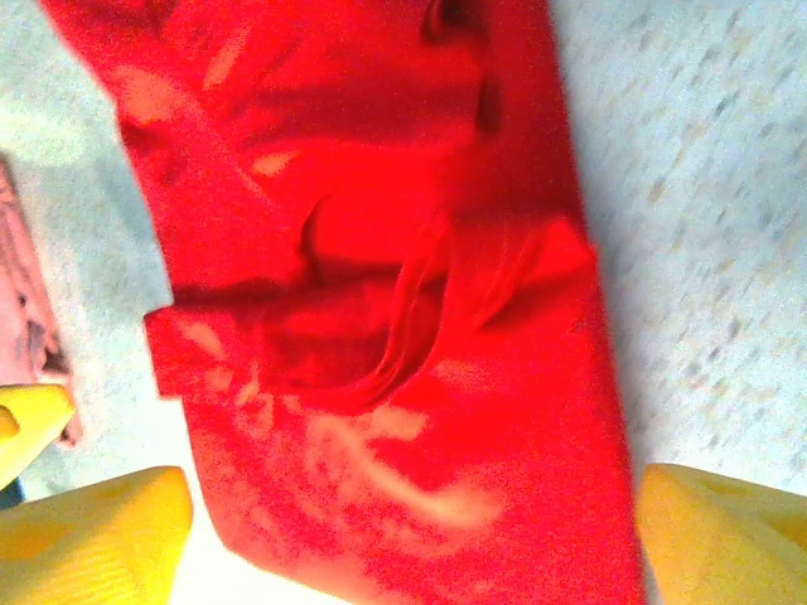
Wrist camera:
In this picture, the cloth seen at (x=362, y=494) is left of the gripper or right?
That's left.
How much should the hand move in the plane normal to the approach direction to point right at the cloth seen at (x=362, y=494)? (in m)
Move 0.02 metres left and 0.09 metres down.
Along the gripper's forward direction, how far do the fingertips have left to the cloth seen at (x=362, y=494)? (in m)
0.08 metres ahead.
